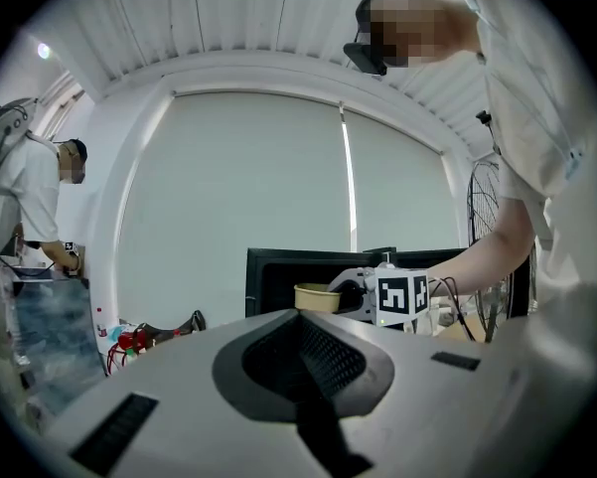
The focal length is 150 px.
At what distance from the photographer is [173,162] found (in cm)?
82.9

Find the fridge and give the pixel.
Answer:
(272, 273)

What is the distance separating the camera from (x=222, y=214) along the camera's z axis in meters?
0.88

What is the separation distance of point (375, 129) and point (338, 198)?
100.4cm

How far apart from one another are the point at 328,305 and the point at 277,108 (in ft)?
4.92

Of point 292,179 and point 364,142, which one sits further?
point 364,142

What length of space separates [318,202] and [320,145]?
1.642 feet

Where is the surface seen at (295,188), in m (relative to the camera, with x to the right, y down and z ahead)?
(-0.019, -0.350, 1.001)

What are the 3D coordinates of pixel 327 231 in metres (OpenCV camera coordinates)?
(0.197, -0.054, 1.015)

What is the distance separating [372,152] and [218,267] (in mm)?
1564

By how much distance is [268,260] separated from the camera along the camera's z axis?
330mm

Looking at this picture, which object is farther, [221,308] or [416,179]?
[416,179]

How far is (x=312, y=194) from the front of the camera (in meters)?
1.02

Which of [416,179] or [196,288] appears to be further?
[416,179]

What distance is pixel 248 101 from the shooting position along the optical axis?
100.7cm

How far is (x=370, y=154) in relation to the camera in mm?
1188

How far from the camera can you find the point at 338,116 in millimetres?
1177

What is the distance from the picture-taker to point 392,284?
19.6 cm
